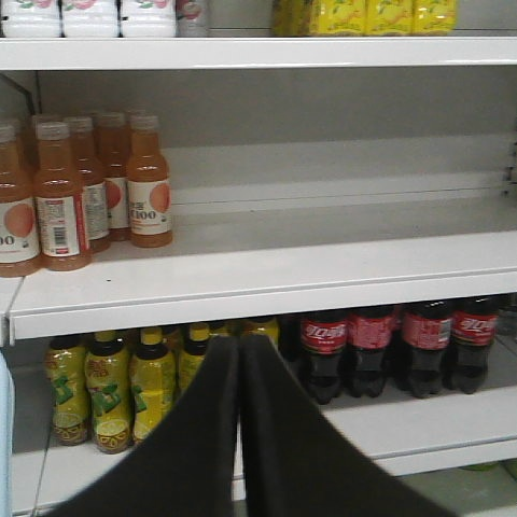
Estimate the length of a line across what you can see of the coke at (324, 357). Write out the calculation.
Real span ≈ 5.9 cm
Opposite edges: (304, 357), (339, 357)
Apparent span = 339 - 304 = 35 px
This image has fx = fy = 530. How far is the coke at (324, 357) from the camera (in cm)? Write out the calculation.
Distance from the camera = focal length · real span / apparent span = 530 · 5.9 / 35 = 89.3 cm
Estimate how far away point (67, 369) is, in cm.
78.8
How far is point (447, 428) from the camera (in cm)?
87.7
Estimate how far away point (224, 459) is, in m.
0.071
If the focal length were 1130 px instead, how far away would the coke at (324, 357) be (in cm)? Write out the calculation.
Distance from the camera = focal length · real span / apparent span = 1130 · 5.9 / 35 = 190.5 cm
